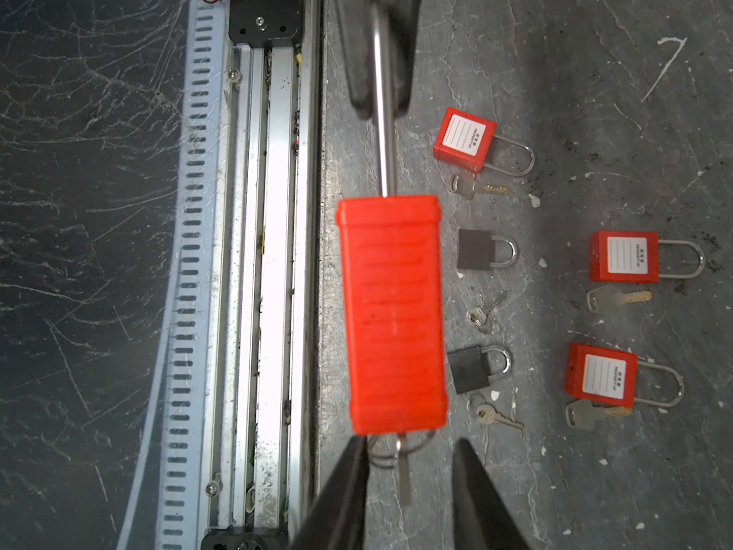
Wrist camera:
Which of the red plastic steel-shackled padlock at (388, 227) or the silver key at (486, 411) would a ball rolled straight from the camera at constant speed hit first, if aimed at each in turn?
the red plastic steel-shackled padlock
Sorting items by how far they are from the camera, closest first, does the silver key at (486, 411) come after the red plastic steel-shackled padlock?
yes
